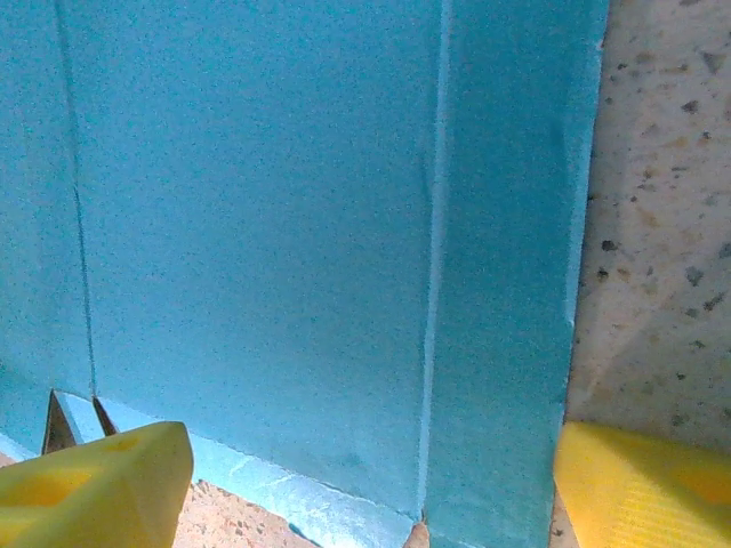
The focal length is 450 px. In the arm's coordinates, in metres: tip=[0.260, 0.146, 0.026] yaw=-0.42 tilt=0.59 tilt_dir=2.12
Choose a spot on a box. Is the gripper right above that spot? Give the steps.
Box: pixel (287, 206)
Where the gripper would land: (408, 411)
Error right in the image ~ -0.034 m
Error up in the image ~ 0.049 m
Image right, in the arm's axes = (cos(yaw), sin(yaw)) = (cos(-0.42), sin(-0.42)) = (0.913, -0.408)
Image up, in the arm's axes = (-sin(yaw), cos(yaw)) = (0.408, 0.913)
Move = error right * image right + error up * image up = -0.034 * (0.913, -0.408) + 0.049 * (0.408, 0.913) = (-0.011, 0.059) m
New position = tip + move = (0.260, 0.146) + (-0.011, 0.059) = (0.249, 0.205) m
Distance to move = sqrt((-0.011)**2 + 0.059**2) = 0.060 m
Lined up (within 0.02 m)? 0.060 >= 0.02, so no
